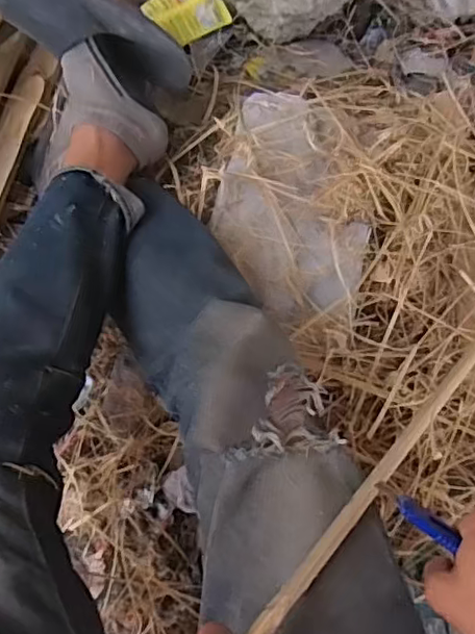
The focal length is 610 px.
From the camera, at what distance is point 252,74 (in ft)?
3.25

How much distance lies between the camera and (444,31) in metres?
1.00

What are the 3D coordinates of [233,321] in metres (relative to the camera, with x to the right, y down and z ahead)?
(-0.003, 0.004, 0.544)

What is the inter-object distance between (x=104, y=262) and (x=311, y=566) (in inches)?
15.15

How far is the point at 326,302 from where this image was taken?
0.73 metres

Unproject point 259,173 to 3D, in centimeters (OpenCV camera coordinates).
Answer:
(2.9, -18.5, 78.5)

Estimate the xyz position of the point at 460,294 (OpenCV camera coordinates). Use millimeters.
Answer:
(272, -28, 730)

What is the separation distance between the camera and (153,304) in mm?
639

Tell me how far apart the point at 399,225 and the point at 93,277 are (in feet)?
1.18

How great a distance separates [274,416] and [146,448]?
0.26m

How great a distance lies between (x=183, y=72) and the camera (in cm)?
80.6

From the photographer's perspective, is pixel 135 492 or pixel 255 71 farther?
pixel 255 71

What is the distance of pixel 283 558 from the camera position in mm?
440

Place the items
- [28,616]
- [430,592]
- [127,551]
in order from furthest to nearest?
[127,551], [28,616], [430,592]

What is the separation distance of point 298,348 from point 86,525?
12.30 inches

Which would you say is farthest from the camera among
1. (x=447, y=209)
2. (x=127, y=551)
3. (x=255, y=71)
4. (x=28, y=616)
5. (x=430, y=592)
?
(x=255, y=71)

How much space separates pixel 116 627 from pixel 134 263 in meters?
0.39

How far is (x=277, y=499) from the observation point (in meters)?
0.46

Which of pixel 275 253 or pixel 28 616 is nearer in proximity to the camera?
pixel 28 616

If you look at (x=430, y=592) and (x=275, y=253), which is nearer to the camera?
(x=430, y=592)

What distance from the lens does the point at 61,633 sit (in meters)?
0.44

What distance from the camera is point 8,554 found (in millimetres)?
447

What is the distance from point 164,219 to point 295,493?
1.190 feet
